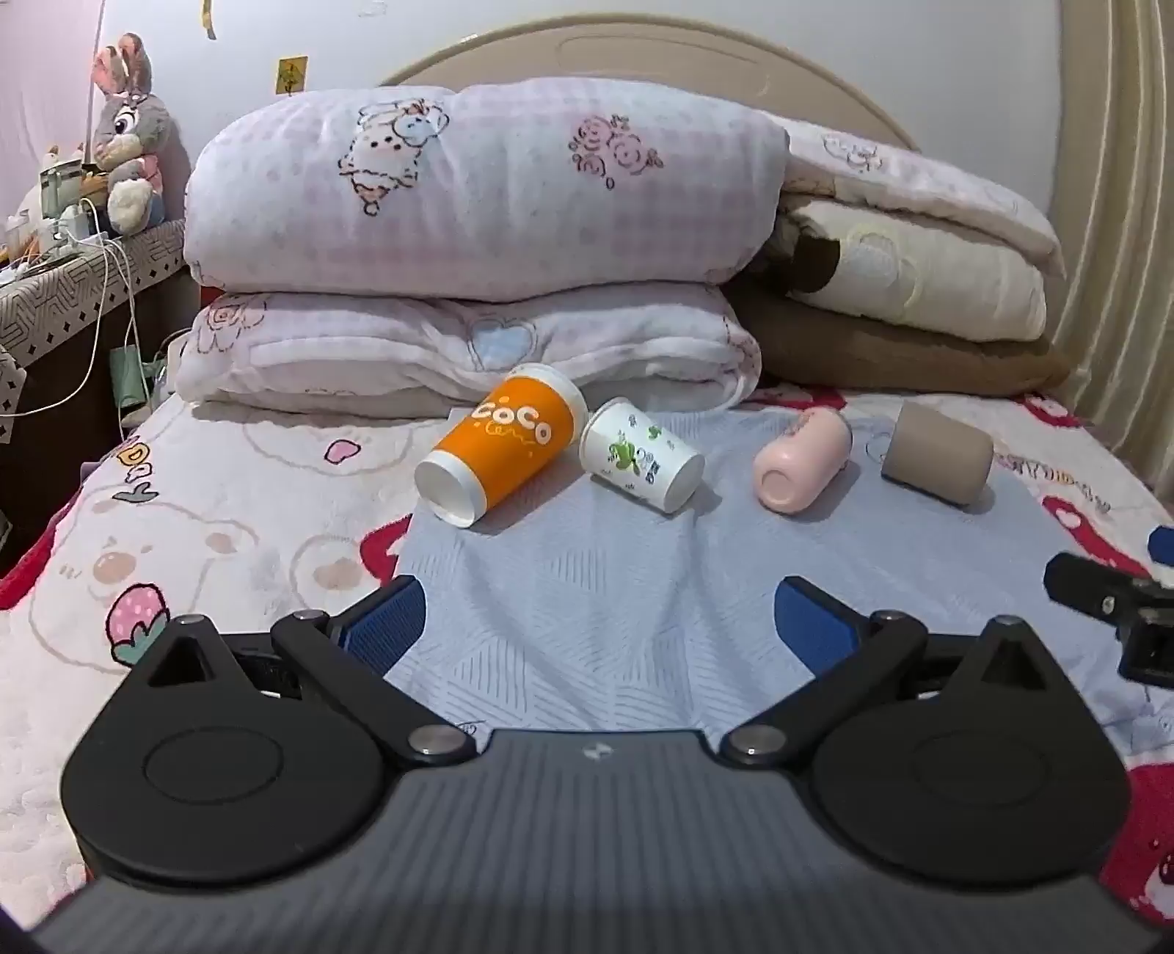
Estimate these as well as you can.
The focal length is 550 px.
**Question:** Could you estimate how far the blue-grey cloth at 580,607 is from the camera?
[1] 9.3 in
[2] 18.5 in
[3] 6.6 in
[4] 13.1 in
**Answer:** 4

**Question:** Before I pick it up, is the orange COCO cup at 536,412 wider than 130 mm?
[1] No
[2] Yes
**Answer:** 1

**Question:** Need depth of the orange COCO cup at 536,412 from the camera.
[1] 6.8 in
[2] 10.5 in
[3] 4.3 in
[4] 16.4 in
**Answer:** 4

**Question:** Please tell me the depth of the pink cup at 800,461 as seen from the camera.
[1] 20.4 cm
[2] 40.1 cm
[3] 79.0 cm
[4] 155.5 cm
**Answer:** 2

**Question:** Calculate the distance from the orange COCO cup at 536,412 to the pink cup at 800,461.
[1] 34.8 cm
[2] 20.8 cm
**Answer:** 2

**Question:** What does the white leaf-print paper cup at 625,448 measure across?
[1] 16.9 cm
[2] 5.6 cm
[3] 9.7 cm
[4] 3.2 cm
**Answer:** 2

